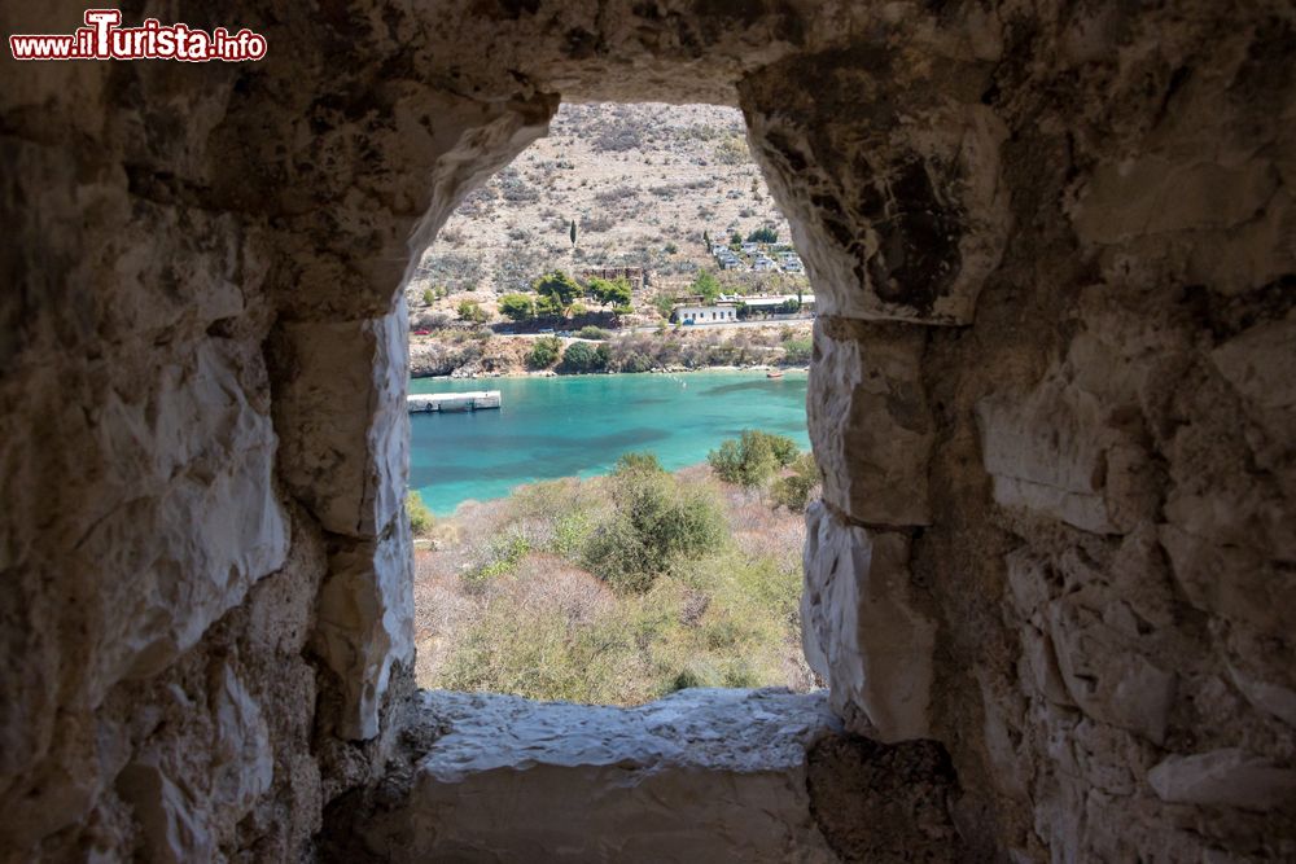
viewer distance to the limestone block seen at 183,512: 1.2 meters
